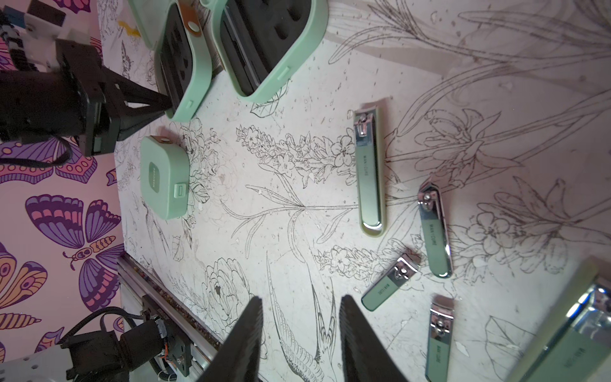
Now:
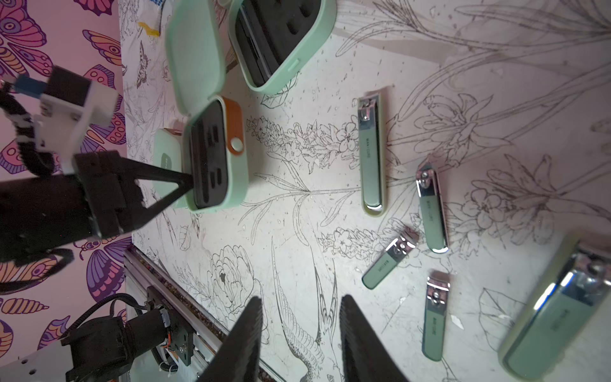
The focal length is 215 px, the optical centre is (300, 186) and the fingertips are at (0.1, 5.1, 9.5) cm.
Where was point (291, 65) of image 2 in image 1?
[280, 73]
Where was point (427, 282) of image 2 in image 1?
[430, 308]
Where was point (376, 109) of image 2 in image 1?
[374, 122]
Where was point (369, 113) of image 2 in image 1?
[366, 128]
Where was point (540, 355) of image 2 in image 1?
out of view
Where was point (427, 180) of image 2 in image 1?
[430, 202]
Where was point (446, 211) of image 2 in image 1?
[449, 234]
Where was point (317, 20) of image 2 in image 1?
[307, 24]
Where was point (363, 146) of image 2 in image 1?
[360, 162]
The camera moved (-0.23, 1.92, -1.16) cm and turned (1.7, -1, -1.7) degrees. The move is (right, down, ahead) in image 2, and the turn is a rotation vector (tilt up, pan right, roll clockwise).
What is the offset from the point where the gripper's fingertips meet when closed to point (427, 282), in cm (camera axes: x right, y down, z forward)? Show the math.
In image 1: (430, 308)
Lens distortion: small
Without the rotation = (430, 308) rotated by (-1.7, 1, 1.7) degrees = (434, 322)
Disparity in y = 322 − 282 = 40 px
Pixels from centre = 322 − 186 = 136 px
Depth = (focal length × move down − pixels from centre × move ahead) / disparity = (215 × 1.92 − 136 × (-1.16)) / 40 = (412.8 − (-157.76)) / 40 = 570.56 / 40 = 14.3 cm
Right of the camera ≈ 8.5 cm
Down from the camera ≈ 6.0 cm
From the fingertips = (right, down, depth) − fingertips = (8.5, 6.0, 14.3) − (0.1, 5.1, 9.5) = (8.4, 0.9, 4.8) cm
Between the fingers? no
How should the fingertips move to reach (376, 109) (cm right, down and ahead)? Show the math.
In image 1: (374, 122)
Lens distortion: small
Without the rotation = (374, 122) rotated by (-1.7, 1, 1.7) degrees = (379, 131)
Disparity in y = 131 − 109 = 22 px
Pixels from centre = 131 − 186 = -55 px
Depth = (focal length × move down − pixels from centre × move ahead) / disparity = (215 × 1.92 − (-55) × (-1.16)) / 22 = (412.8 − 63.8) / 22 = 349 / 22 = 15.9 cm
Right of the camera ≈ 5.6 cm
Down from the camera ≈ -5.3 cm
From the fingertips = (right, down, depth) − fingertips = (5.6, -5.3, 15.9) − (0.1, 5.1, 9.5) = (5.5, -10.4, 6.4) cm
Between the fingers? no
